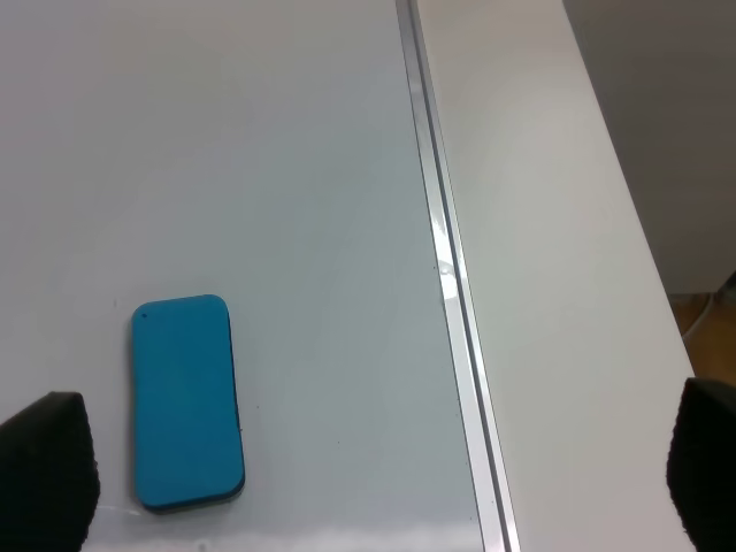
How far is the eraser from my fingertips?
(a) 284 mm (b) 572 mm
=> a
